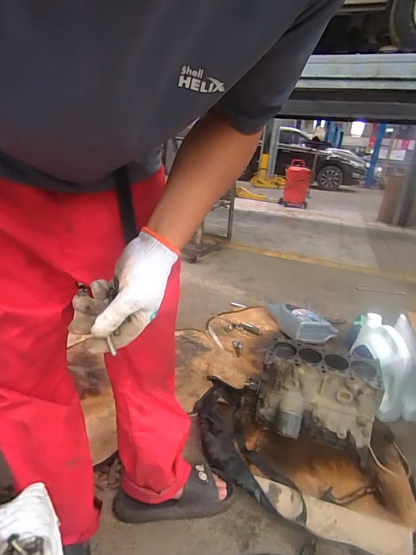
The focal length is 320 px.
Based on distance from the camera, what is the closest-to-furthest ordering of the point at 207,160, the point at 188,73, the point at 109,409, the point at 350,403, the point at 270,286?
the point at 188,73 < the point at 207,160 < the point at 350,403 < the point at 109,409 < the point at 270,286

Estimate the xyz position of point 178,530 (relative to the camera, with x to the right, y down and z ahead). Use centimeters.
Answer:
(-6.6, 56.9, 72.2)

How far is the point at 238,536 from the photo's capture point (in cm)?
71.8

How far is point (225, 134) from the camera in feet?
1.39

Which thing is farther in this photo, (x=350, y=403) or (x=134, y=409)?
(x=350, y=403)

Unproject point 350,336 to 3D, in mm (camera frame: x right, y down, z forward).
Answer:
(620, 257, 1398)

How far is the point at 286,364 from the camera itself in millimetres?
952

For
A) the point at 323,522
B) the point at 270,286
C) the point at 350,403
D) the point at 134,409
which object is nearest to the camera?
the point at 134,409

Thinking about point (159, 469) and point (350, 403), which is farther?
point (350, 403)

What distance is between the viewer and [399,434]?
1032 mm

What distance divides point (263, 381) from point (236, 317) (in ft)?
2.21

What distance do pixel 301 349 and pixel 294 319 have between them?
17.85 inches

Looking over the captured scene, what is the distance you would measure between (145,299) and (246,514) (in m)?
0.66

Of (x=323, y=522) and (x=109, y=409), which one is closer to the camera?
(x=323, y=522)

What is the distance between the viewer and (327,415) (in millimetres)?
954

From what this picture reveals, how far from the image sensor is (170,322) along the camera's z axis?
637 mm

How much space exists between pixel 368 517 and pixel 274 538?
22.6 cm

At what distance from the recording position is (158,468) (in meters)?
0.68

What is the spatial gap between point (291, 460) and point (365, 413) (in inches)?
9.58

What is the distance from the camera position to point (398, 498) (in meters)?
0.80

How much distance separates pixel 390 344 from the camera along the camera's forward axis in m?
1.07

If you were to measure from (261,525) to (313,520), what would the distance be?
123mm

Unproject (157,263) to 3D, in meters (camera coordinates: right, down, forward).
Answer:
(-0.064, -0.018, 0.408)
